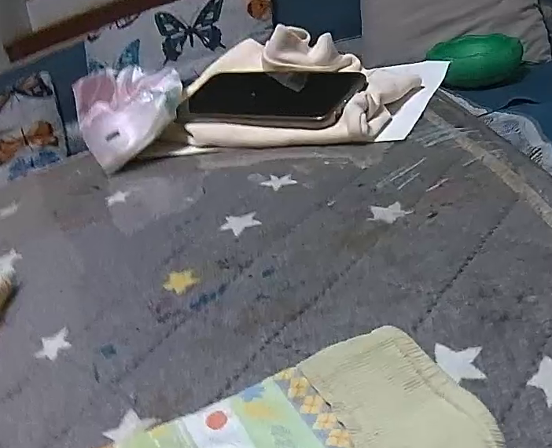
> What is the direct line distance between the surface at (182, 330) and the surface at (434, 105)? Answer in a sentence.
The direct distance between the surface at (182, 330) and the surface at (434, 105) works out to 30.7 centimetres.
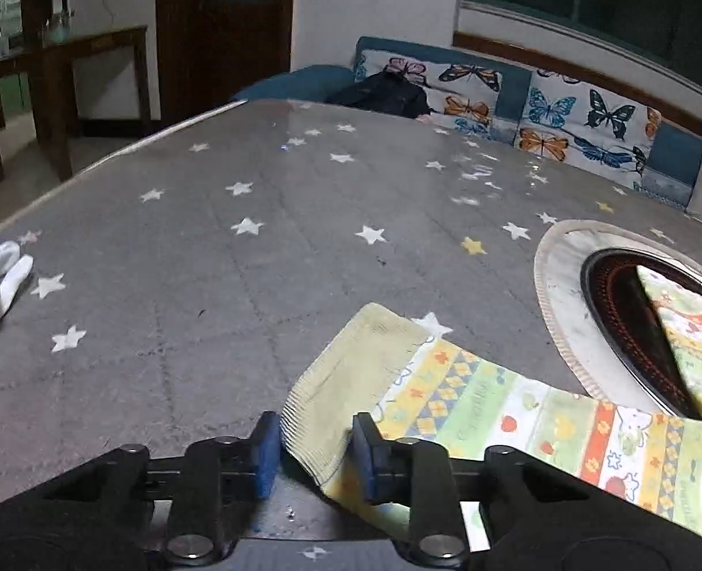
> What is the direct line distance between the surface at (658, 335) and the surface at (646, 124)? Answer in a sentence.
The direct distance between the surface at (658, 335) and the surface at (646, 124) works out to 177.1 centimetres.
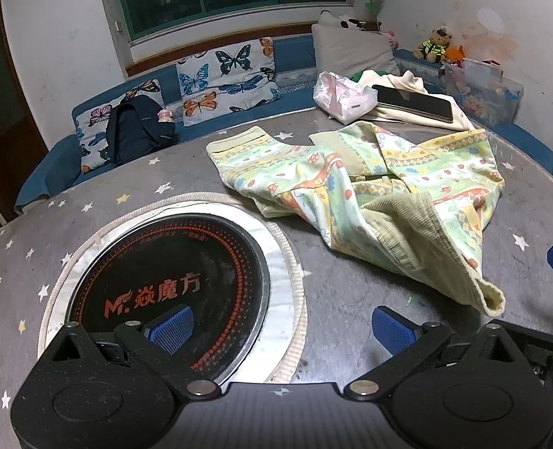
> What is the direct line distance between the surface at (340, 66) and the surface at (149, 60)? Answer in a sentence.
The direct distance between the surface at (340, 66) and the surface at (149, 60) works out to 136.4 centimetres.
